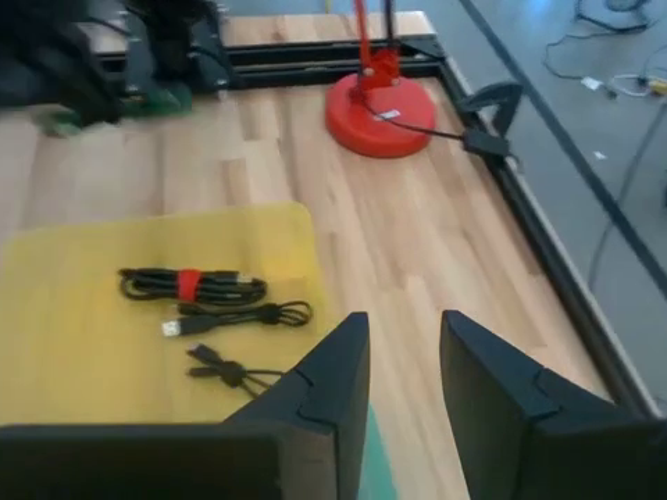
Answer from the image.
Prompt: What side-to-side motion aligns the claw with the yellow tray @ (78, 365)? Tell me briefly.
Response: Should be 25.6 centimeters left.

Prompt: In the direction the gripper is pointing, how far off is the yellow tray? Tell me briefly.
Response: Something like 22.6 centimeters.

Prompt: Left or right: which way must the jaws travel to line up with the red strap @ (189, 275)? Tell me briefly.
Response: Left, judging by the image.

Prompt: What advance is still needed to bring the fingertips level with the red strap @ (189, 275)? Tell me briefly.
Response: Something like 28.2 centimeters.

